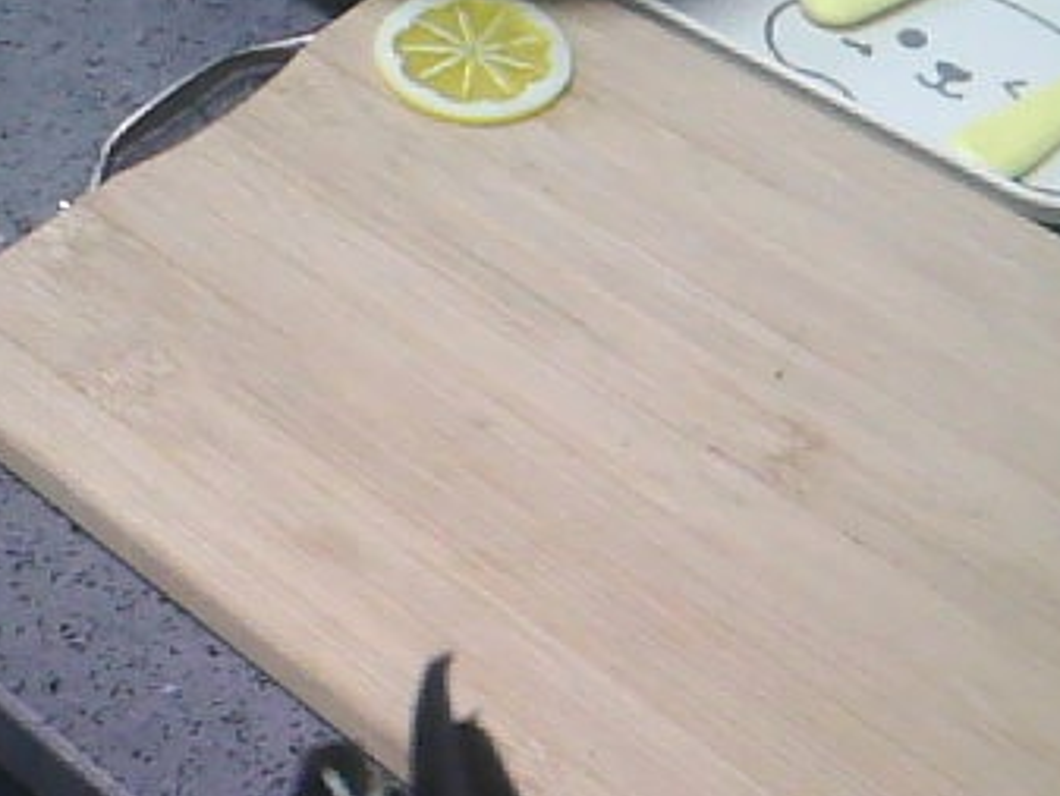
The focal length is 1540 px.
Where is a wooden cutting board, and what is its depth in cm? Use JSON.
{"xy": [904, 586], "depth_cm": 35.0}
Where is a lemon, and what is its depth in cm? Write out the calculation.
Pixel: (479, 58)
Opposite edges: (375, 56), (570, 56)
Apparent span = 570 - 375 = 195 px
Actual span ≈ 5.7 cm
Distance = focal length * actual span / apparent span = 1540 * 5.7 / 195 = 45.0 cm
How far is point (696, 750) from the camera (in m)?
0.32
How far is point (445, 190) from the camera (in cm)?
42.0
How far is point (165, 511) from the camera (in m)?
0.35
